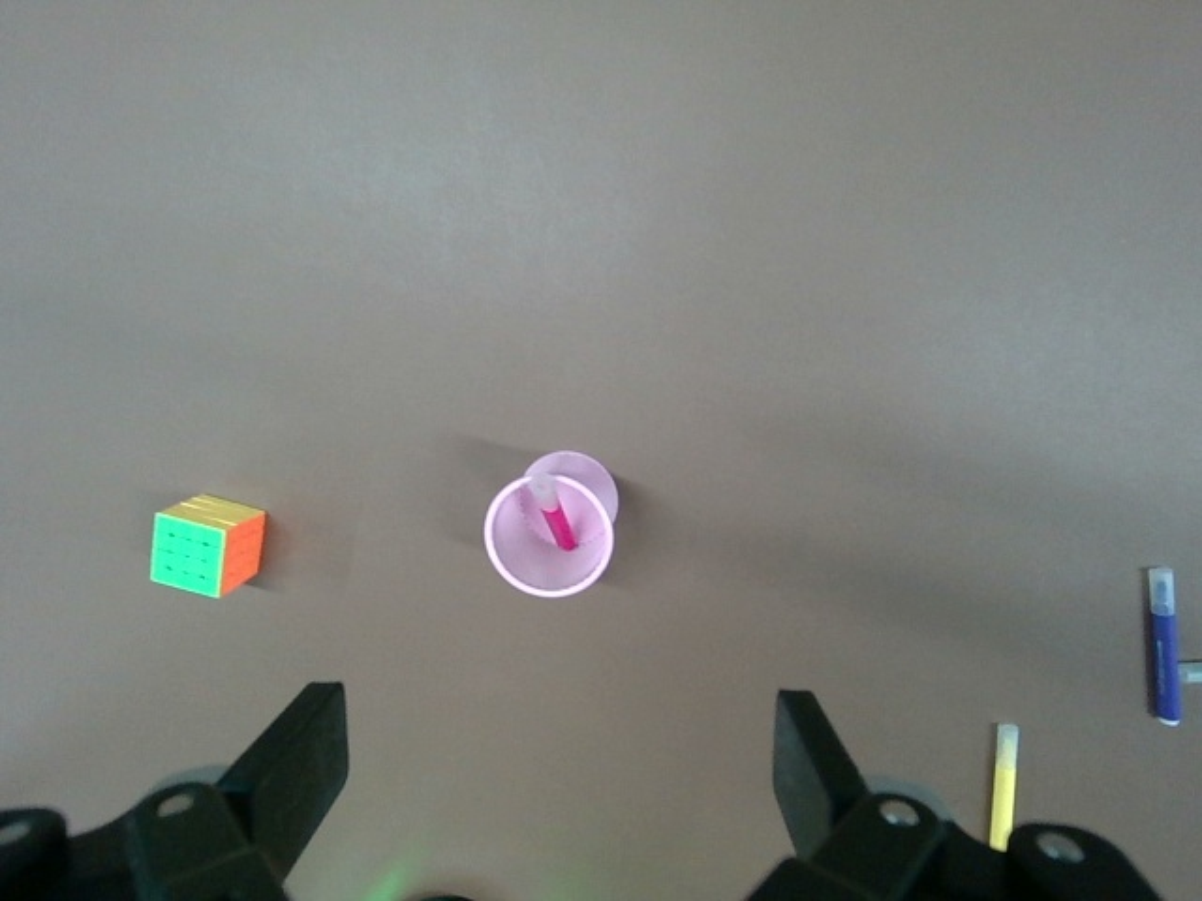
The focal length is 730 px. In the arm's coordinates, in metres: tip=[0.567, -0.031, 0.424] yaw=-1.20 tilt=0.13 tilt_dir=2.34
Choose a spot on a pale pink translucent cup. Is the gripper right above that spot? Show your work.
Pale pink translucent cup: pixel (549, 537)
Where the gripper would land: (656, 463)
Error right in the picture ≈ -0.089 m
Error up in the picture ≈ -0.062 m
Picture right, in the arm's axes = (cos(yaw), sin(yaw)) = (cos(-1.20), sin(-1.20)) = (0.362, -0.932)
Picture up, in the arm's axes = (-sin(yaw), cos(yaw)) = (0.932, 0.362)
Move = error right · picture right + error up · picture up = -0.089 · (0.362, -0.932) + (-0.062) · (0.932, 0.362) = (-0.090, 0.061) m
Goal = tip + move = (0.567, -0.031) + (-0.090, 0.061) = (0.477, 0.030) m
Length of the move = √((-0.090)² + 0.061²) = 0.109 m
Lined up (within 0.02 m)? 0.109 ≥ 0.02, so no
